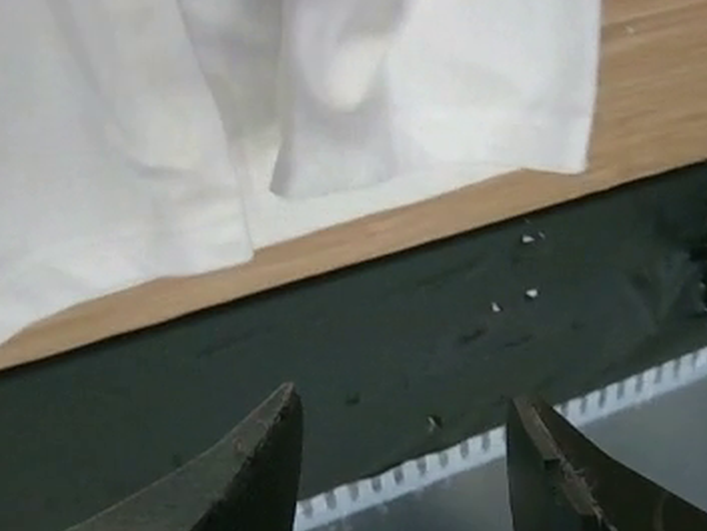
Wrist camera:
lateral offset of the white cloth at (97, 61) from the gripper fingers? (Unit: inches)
Left 3.5 inches

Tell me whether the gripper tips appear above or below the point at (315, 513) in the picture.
Above

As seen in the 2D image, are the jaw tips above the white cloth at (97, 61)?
No

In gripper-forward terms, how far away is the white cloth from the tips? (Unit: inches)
Approximately 4.5 inches

